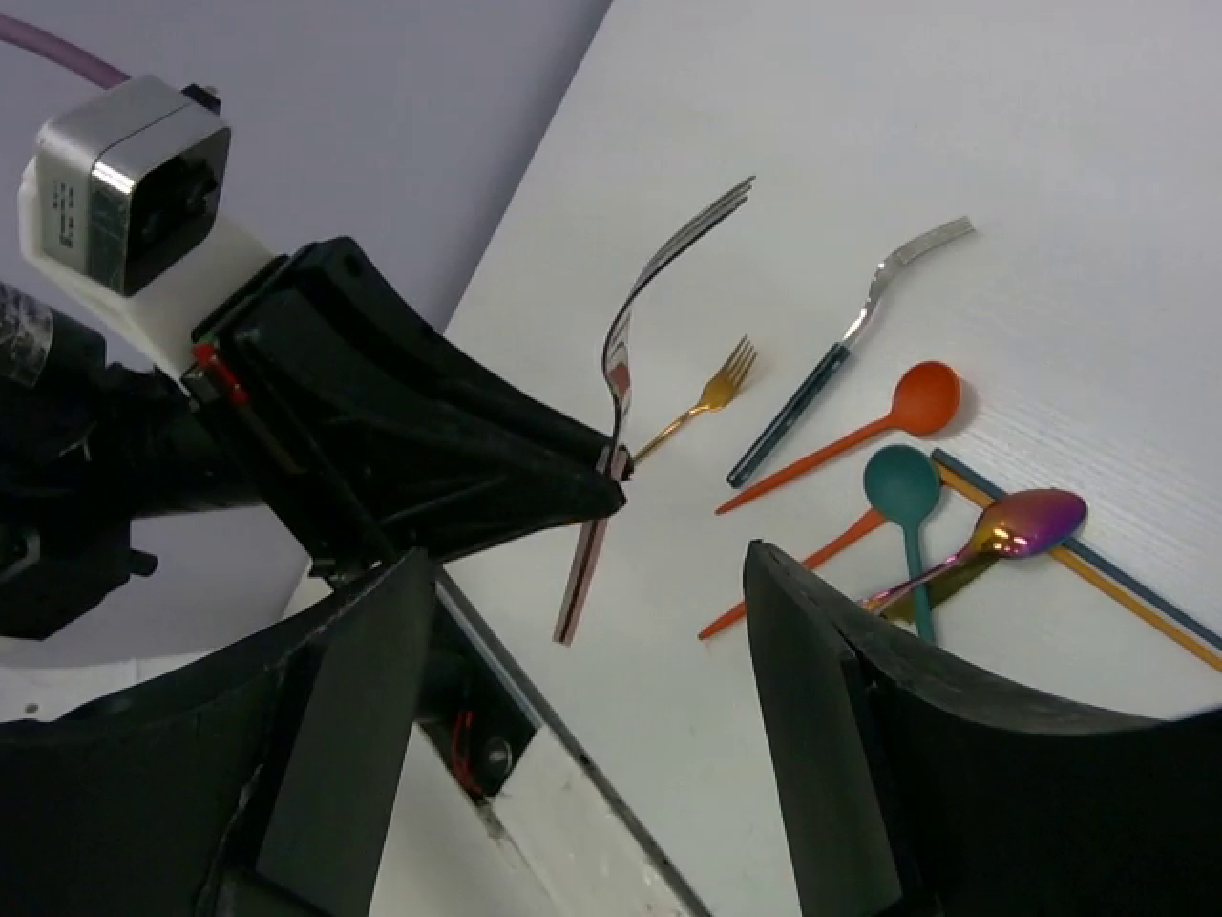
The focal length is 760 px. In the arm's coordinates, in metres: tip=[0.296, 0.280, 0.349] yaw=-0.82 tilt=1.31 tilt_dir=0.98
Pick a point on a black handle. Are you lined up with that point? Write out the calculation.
Black handle: at (837, 354)
Spot straight below the gripper: (1012, 666)
Offset right in the image ≈ -0.062 m
Offset up in the image ≈ 0.190 m
Image right, in the arm's axes = (cos(yaw), sin(yaw)) = (cos(-0.82), sin(-0.82)) = (0.682, -0.731)
Image up, in the arm's axes = (-sin(yaw), cos(yaw)) = (0.731, 0.682)
Move = offset right × image right + offset up × image up = -0.062 × (0.682, -0.731) + 0.190 × (0.731, 0.682) = (0.097, 0.175) m
New position = tip + move = (0.296, 0.280) + (0.097, 0.175) = (0.393, 0.455) m
Length of the move = √(0.097² + 0.175²) = 0.200 m
Lined up (within 0.02 m)? 0.200 ≥ 0.02, so no
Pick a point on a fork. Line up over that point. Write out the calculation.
Fork: at (728, 381)
Spot straight below the gripper: (1012, 666)
Offset right in the image ≈ -0.144 m
Offset up in the image ≈ 0.202 m
Image right, in the arm's axes = (cos(yaw), sin(yaw)) = (cos(-0.82), sin(-0.82)) = (0.682, -0.731)
Image up, in the arm's axes = (-sin(yaw), cos(yaw)) = (0.731, 0.682)
Move = offset right × image right + offset up × image up = -0.144 × (0.682, -0.731) + 0.202 × (0.731, 0.682) = (0.049, 0.243) m
New position = tip + move = (0.296, 0.280) + (0.049, 0.243) = (0.345, 0.523) m
Length of the move = √(0.049² + 0.243²) = 0.248 m
Lined up before moving (within 0.02 m)? 0.248 ≥ 0.02, so no
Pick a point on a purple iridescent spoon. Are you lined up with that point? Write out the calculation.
Purple iridescent spoon: at (1024, 524)
Spot straight below the gripper: (1012, 666)
Offset right in the image ≈ 0.022 m
Offset up in the image ≈ 0.067 m
Image right, in the arm's axes = (cos(yaw), sin(yaw)) = (cos(-0.82), sin(-0.82)) = (0.682, -0.731)
Image up, in the arm's axes = (-sin(yaw), cos(yaw)) = (0.731, 0.682)
Move = offset right × image right + offset up × image up = 0.022 × (0.682, -0.731) + 0.067 × (0.731, 0.682) = (0.064, 0.030) m
New position = tip + move = (0.296, 0.280) + (0.064, 0.030) = (0.360, 0.310) m
Length of the move = √(0.064² + 0.030²) = 0.071 m
Lined up (within 0.02 m)? 0.071 ≥ 0.02, so no
